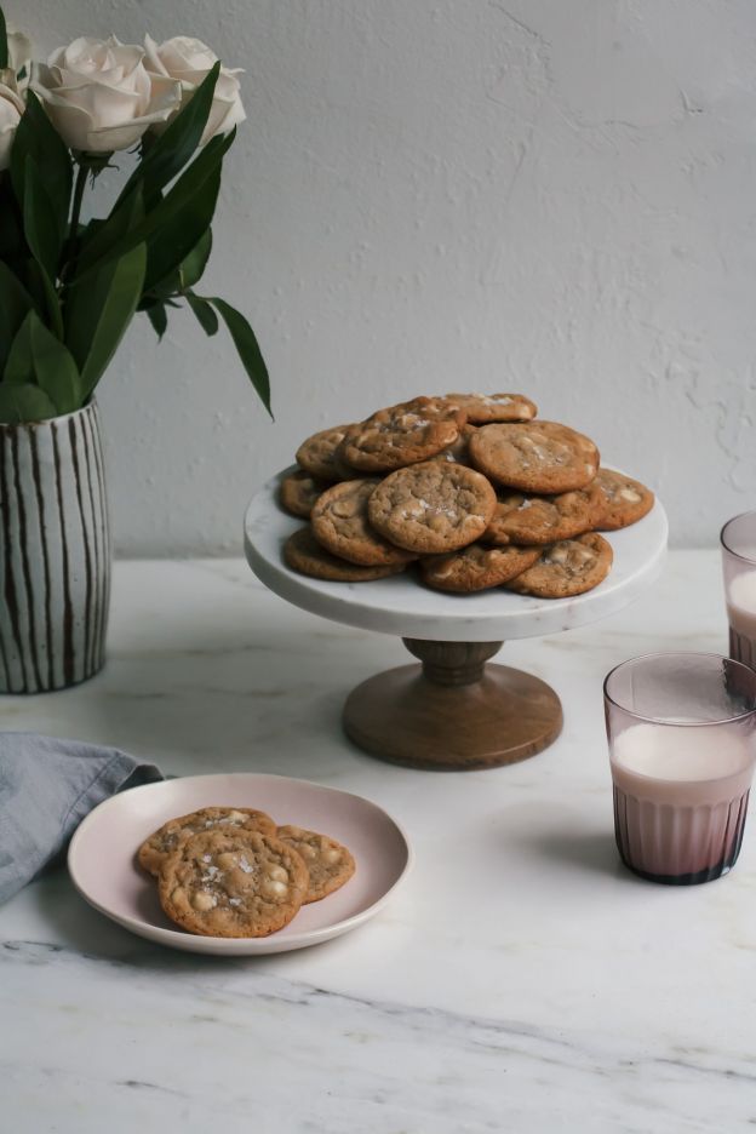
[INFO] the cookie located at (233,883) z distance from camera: 121 cm.
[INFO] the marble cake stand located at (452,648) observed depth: 140 cm.
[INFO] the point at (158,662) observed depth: 156 cm.
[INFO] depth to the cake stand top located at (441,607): 129 cm.
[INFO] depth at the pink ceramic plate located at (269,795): 133 cm.
